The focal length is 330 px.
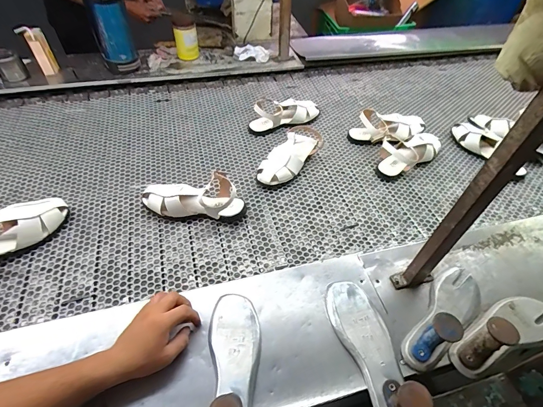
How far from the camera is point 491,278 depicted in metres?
0.696

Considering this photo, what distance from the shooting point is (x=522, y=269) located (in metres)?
0.715

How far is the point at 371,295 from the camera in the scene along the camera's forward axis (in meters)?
0.651

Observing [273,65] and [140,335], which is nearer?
[140,335]

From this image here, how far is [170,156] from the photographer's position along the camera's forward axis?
1006 millimetres

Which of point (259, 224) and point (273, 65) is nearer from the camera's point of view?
point (259, 224)

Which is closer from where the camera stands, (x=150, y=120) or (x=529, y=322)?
(x=529, y=322)

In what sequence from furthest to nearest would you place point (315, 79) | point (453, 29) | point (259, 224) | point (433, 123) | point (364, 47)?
point (453, 29) > point (364, 47) > point (315, 79) > point (433, 123) > point (259, 224)

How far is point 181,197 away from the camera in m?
0.768

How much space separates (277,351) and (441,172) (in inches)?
28.33

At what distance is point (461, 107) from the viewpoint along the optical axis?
1250 mm

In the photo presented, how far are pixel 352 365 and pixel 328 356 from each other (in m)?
0.042

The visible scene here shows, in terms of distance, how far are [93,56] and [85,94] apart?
0.724ft

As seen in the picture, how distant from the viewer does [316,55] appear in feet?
4.502

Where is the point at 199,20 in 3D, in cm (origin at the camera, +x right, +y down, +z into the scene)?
(-35.9, -91.7, 164.9)

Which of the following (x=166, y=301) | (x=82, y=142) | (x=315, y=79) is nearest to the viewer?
(x=166, y=301)

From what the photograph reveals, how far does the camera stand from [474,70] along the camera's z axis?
1.410 meters

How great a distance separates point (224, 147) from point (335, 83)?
59.6cm

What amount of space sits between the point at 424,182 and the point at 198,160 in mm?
646

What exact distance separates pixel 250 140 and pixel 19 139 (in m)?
0.726

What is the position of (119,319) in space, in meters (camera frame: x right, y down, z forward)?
(-0.289, 0.221, 0.625)

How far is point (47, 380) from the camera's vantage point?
0.459 m

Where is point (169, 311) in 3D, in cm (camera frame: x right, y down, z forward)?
(-17.0, 18.1, 55.0)
